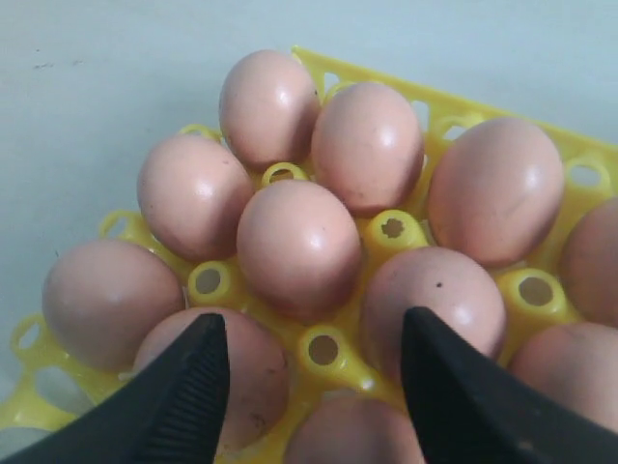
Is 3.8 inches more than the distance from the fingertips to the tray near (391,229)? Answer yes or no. Yes.
